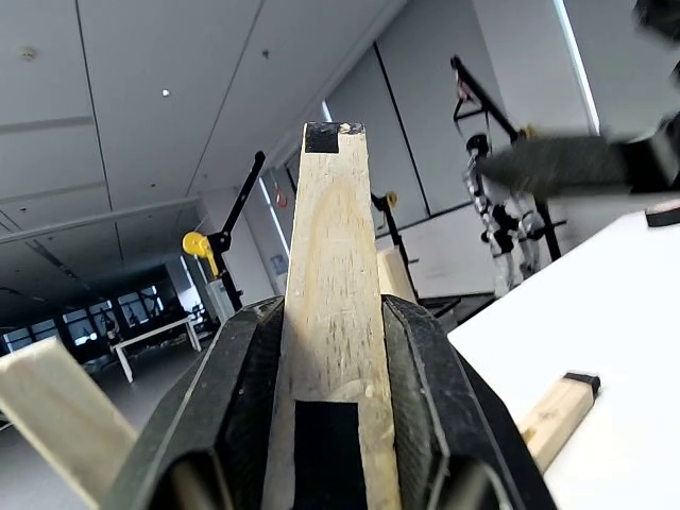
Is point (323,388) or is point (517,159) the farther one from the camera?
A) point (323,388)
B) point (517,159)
B) point (517,159)
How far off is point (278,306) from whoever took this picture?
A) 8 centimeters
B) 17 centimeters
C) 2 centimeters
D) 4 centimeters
A) 8 centimeters
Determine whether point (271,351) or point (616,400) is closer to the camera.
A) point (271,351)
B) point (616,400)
A) point (271,351)
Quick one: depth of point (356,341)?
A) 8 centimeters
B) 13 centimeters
A) 8 centimeters
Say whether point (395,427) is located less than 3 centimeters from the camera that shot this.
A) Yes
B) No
B) No
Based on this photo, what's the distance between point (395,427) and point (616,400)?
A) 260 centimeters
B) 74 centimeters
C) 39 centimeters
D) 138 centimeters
C) 39 centimeters
